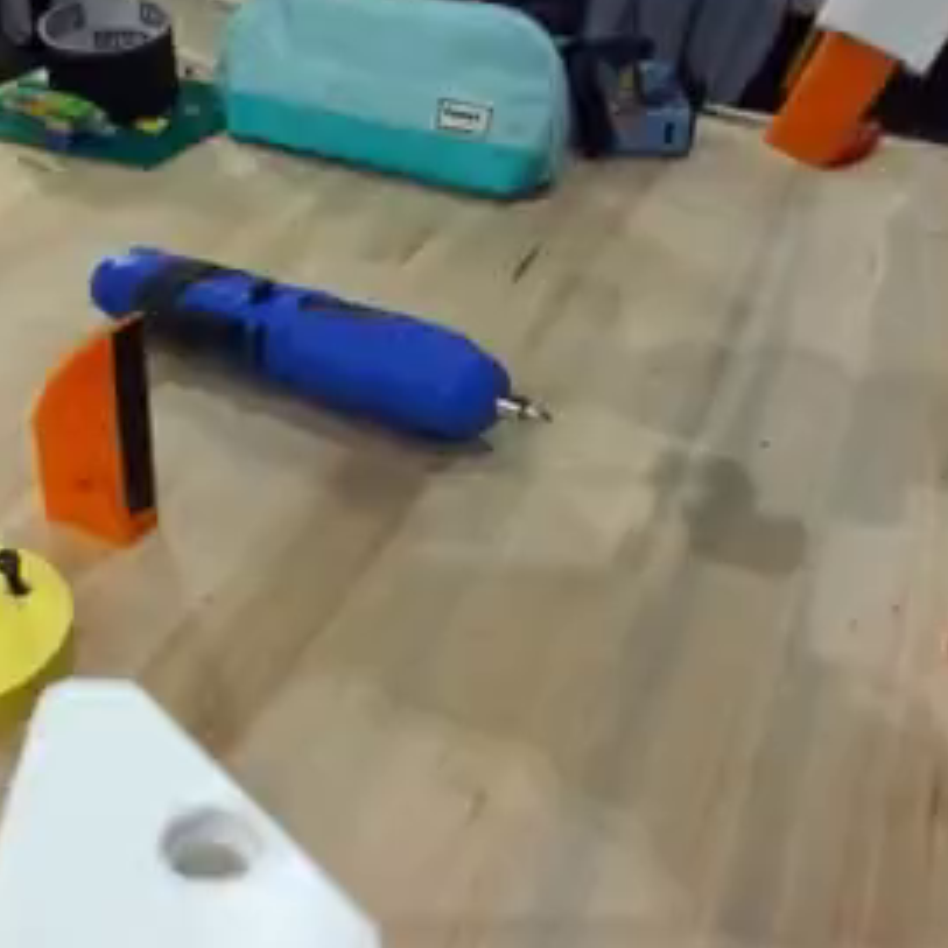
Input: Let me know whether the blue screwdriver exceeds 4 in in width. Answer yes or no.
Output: no
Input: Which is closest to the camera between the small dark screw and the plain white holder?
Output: the plain white holder
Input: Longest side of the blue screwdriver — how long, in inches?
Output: 8.5 in
